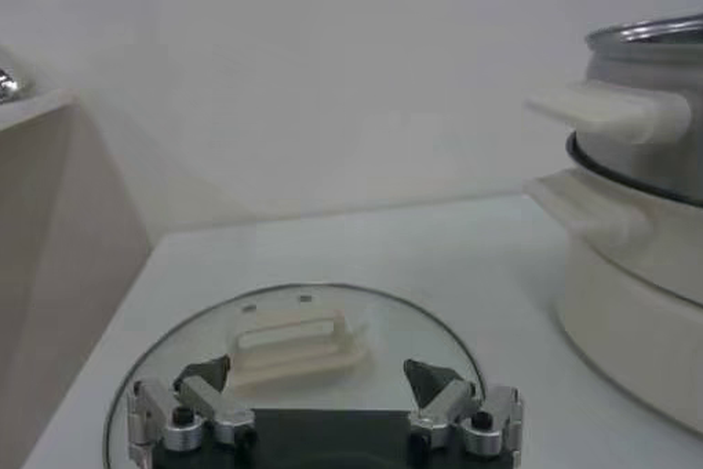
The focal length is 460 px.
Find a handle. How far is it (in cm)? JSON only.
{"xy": [633, 115], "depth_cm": 22.3}
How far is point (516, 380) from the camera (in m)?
0.33
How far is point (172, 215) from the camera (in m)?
0.64
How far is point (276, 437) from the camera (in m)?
0.14
